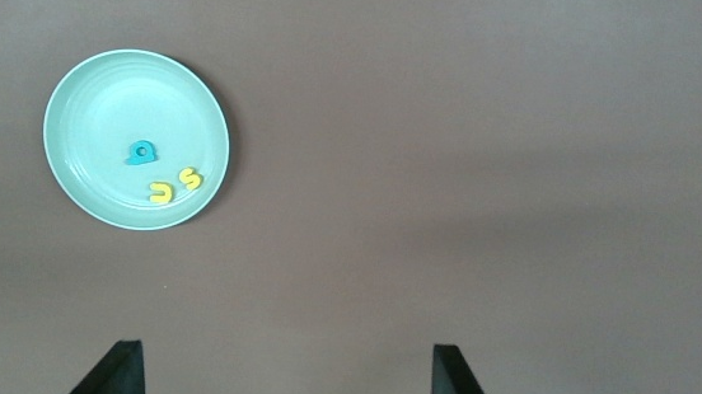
I need the approach-axis distance from the fingertips to the blue plate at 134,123.
A. 0.742 m B. 0.210 m C. 0.395 m
C
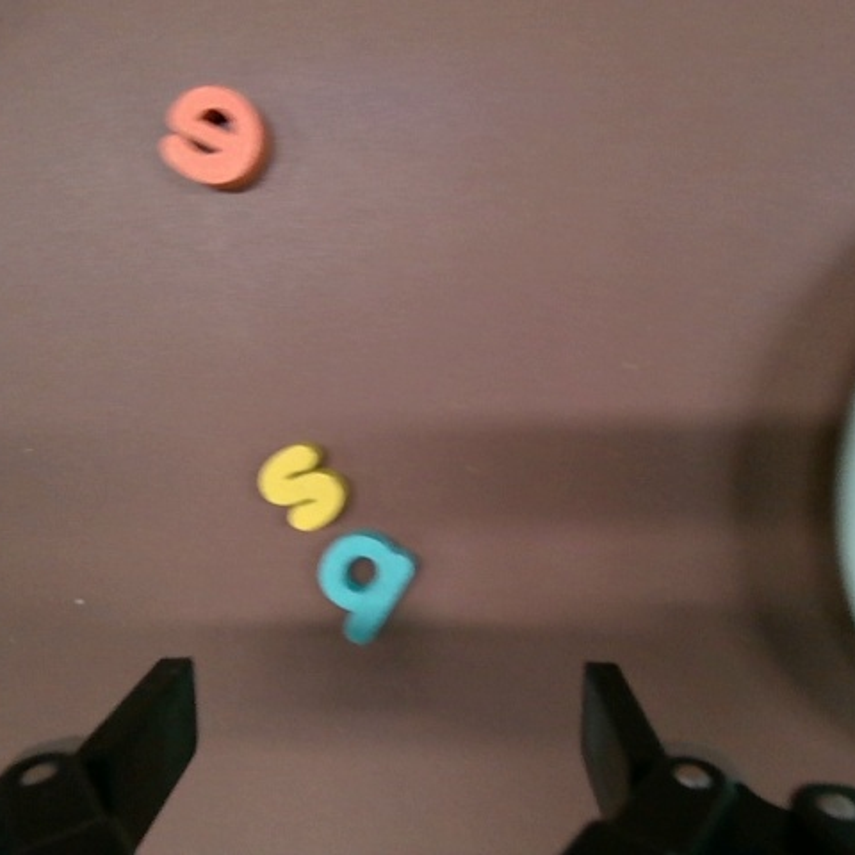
I need the approach-axis distance from the fingertips to the orange letter at 216,146.
A. 0.027 m B. 0.041 m
B
